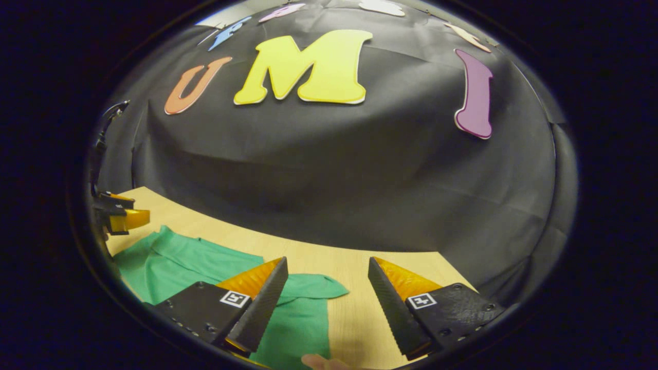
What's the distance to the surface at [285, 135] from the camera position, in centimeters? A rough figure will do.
approximately 32 cm

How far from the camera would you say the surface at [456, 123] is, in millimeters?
approximately 261 mm

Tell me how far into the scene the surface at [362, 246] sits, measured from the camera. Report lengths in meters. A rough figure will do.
approximately 0.39 m

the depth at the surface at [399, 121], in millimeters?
approximately 290 mm

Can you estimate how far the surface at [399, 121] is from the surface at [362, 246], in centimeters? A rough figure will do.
approximately 35 cm

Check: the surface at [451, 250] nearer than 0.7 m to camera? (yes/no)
yes

